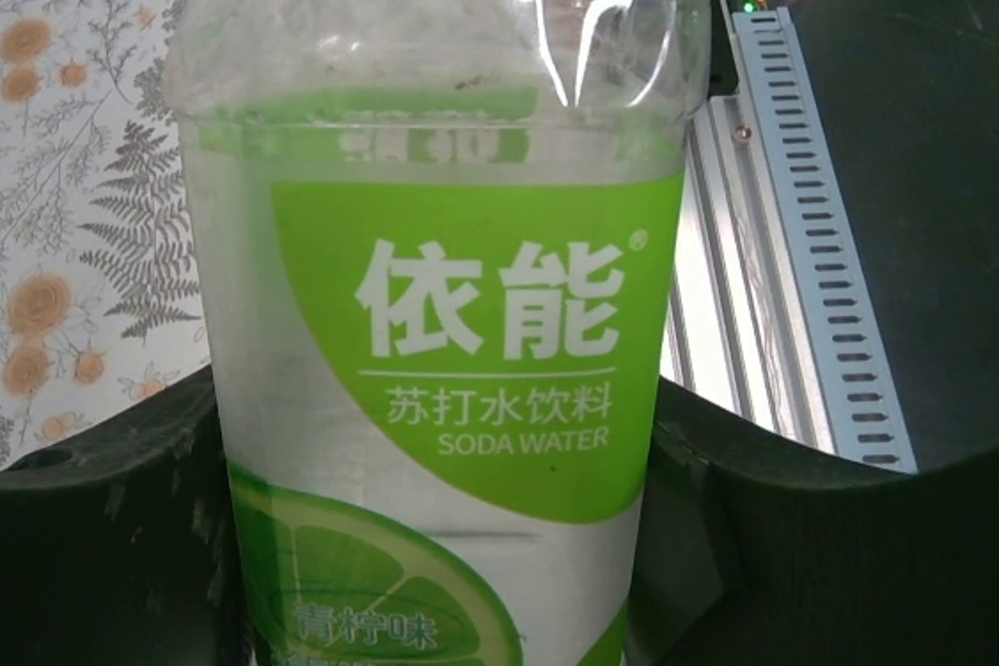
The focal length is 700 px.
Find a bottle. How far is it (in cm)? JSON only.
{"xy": [437, 64], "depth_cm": 6.1}
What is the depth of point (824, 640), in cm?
5.4
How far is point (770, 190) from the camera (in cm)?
43.6
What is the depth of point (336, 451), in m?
0.072
